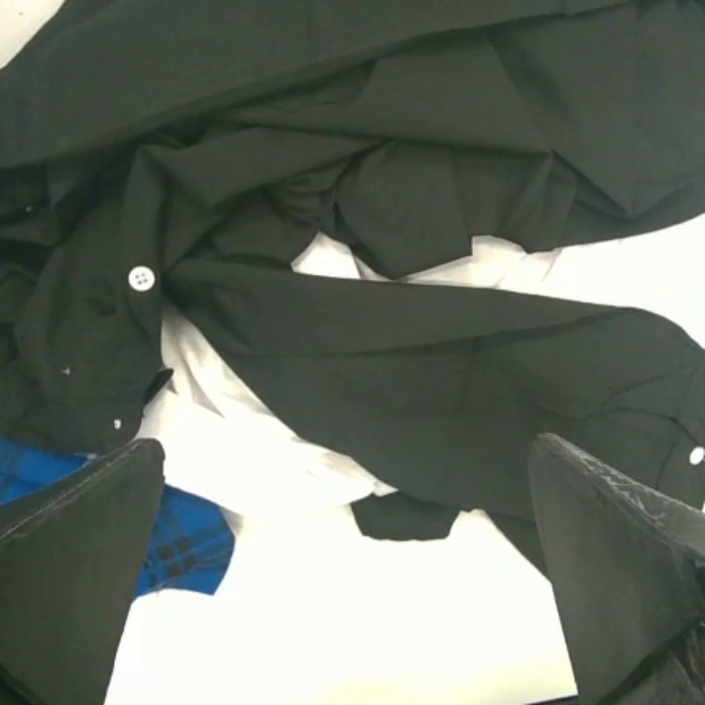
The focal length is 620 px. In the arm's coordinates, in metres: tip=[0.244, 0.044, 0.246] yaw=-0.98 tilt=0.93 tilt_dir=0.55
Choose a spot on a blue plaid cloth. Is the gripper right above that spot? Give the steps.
Blue plaid cloth: pixel (188, 556)
Spot straight below the gripper: (337, 425)
Error right in the image ≈ -0.078 m
Error up in the image ≈ -0.070 m
Image right, in the arm's axes = (cos(yaw), sin(yaw)) = (cos(-0.98), sin(-0.98)) = (0.557, -0.830)
Image up, in the arm's axes = (-sin(yaw), cos(yaw)) = (0.830, 0.557)
Move = error right · image right + error up · image up = -0.078 · (0.557, -0.830) + (-0.070) · (0.830, 0.557) = (-0.102, 0.026) m
Target = tip + move = (0.244, 0.044) + (-0.102, 0.026) = (0.142, 0.070) m
Distance to move = √((-0.102)² + 0.026²) = 0.105 m
Lined up (within 0.02 m)? 0.105 ≥ 0.02, so no
